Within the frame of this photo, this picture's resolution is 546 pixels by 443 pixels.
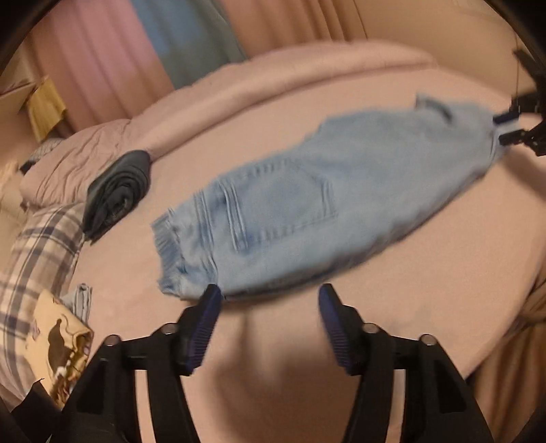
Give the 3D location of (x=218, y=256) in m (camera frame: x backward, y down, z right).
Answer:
(-0.146, 0.019, -0.037)

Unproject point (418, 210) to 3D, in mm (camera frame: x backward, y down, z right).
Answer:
(-134, -15, 116)

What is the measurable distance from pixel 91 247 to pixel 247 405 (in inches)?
17.46

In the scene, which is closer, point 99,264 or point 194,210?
point 194,210

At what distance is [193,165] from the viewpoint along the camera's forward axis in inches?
14.05

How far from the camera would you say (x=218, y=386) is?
11.5cm

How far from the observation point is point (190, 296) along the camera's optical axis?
140 mm

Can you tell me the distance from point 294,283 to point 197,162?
0.312 metres

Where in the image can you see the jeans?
[306, 211]

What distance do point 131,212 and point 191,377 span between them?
1.110 ft

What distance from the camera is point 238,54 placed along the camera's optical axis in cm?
80.6

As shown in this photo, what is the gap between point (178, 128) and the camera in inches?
17.67

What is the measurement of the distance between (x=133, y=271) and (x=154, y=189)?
0.197 meters

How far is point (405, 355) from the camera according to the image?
0.060m

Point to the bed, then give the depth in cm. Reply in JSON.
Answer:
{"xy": [273, 340], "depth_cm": 12.7}

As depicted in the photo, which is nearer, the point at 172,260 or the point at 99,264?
the point at 172,260

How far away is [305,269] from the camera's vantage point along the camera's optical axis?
0.133 meters

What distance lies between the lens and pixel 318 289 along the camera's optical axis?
0.463 ft
